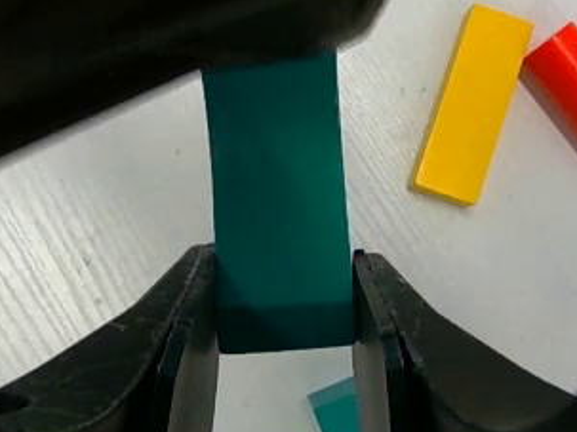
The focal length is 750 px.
(1) Would sliding the red cylinder near x=568, y=67 a little leftward in the image bring it nearer to the yellow bar?
Solution: yes
(2) If crop_x is updated from the red cylinder near x=568, y=67's center x to the yellow bar's center x, does the crop move toward the left or right?
Solution: left
